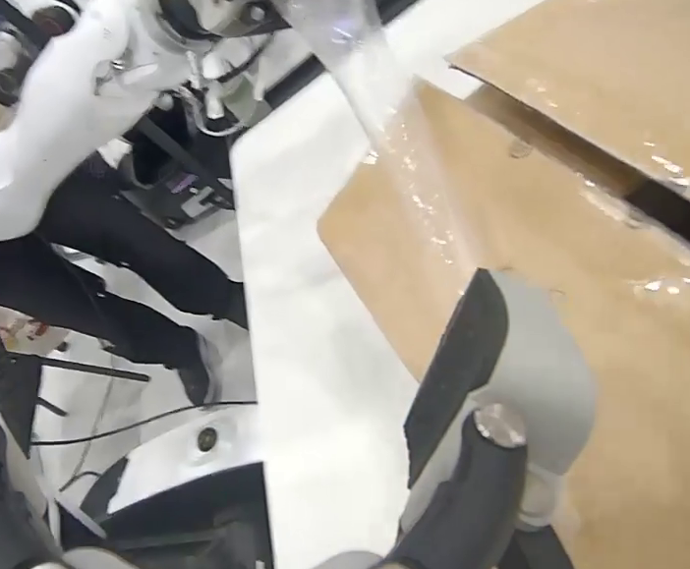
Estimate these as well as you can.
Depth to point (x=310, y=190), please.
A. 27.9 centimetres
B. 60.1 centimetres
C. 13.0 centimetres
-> B
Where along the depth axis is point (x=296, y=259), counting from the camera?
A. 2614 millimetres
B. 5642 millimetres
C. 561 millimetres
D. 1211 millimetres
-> C
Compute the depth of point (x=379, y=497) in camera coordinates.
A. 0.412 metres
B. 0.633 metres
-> A
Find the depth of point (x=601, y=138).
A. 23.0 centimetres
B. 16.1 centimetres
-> A
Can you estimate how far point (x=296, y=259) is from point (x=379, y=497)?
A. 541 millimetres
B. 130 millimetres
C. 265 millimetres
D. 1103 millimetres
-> C
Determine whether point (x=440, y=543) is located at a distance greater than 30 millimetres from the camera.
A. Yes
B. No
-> A
